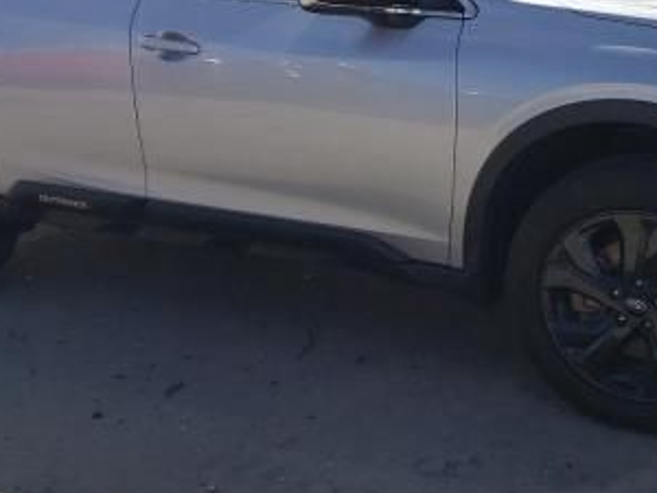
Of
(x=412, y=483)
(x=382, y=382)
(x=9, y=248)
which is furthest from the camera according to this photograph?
(x=9, y=248)

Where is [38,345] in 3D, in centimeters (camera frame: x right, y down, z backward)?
(-105, 35, -461)

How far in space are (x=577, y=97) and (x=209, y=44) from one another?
1308 mm

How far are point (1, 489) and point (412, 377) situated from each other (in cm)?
133

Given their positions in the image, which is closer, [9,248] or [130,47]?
[130,47]

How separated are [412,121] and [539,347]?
776 millimetres

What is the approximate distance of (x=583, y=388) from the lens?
11.8 feet

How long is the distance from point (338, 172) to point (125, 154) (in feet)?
2.99

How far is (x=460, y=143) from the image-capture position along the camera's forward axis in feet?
11.7

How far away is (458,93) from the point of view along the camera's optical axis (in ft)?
11.6

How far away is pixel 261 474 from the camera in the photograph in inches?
139

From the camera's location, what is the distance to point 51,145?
458 centimetres

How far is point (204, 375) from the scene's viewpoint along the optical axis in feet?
13.9

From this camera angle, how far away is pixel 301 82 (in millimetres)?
3834

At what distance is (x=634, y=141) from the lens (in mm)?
3468

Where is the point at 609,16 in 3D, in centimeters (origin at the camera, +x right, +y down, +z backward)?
(81, -66, -341)

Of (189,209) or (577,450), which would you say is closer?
(577,450)

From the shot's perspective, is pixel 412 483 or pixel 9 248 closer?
pixel 412 483

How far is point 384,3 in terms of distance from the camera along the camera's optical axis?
363 cm

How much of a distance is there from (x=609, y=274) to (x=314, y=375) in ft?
3.79

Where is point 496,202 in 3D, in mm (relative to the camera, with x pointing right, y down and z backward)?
(499, -129, -3613)

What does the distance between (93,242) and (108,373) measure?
1.62m

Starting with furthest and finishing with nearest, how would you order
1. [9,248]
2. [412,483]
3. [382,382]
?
[9,248], [382,382], [412,483]
